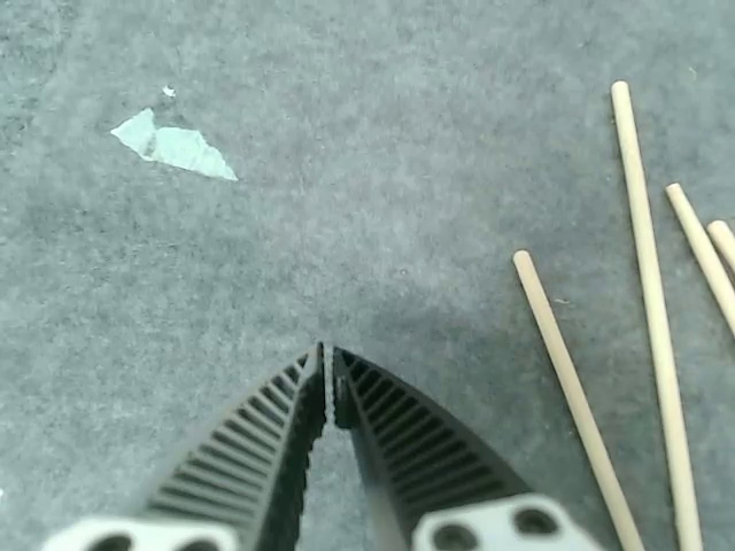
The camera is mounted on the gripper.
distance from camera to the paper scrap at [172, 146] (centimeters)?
Around 16.4 centimeters.
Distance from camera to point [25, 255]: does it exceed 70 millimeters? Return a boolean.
true
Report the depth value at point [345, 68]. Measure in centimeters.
I'd estimate 17.1 centimeters.
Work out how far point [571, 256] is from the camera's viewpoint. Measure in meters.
0.163 meters from the camera.
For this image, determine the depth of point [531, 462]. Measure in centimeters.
Roughly 15.3 centimeters from the viewpoint.
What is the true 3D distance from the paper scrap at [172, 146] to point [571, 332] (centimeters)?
I'd say 13.6 centimeters.
